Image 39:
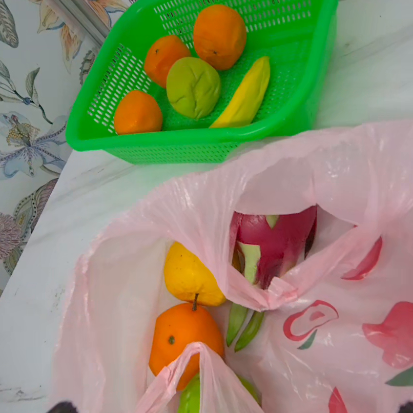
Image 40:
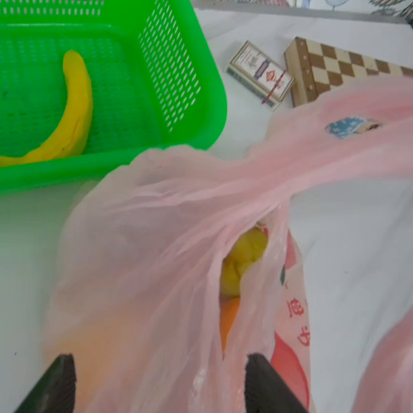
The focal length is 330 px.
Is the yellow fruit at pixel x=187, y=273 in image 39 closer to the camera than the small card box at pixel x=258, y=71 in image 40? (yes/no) Yes.
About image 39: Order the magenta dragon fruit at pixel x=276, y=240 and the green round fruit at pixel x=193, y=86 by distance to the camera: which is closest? magenta dragon fruit
